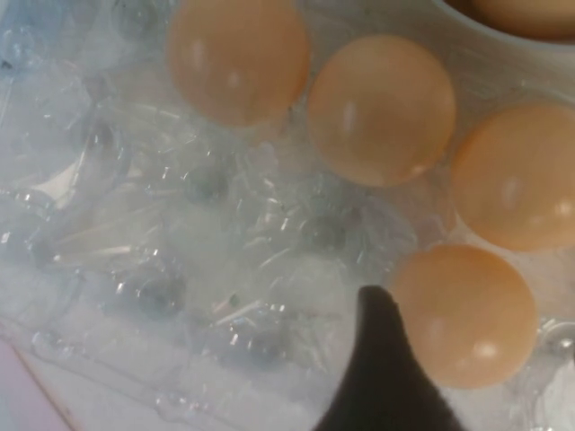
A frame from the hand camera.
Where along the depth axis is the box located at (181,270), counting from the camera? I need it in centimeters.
around 21.5 cm

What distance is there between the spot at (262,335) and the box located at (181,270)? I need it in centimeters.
around 4.1 cm

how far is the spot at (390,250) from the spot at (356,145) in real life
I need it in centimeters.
around 5.6 cm

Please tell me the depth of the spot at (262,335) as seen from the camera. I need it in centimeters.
around 21.4 cm

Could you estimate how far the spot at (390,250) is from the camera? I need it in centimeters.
around 19.5 cm

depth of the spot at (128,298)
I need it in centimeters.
around 22.2 cm

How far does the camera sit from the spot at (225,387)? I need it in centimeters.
around 22.2 cm

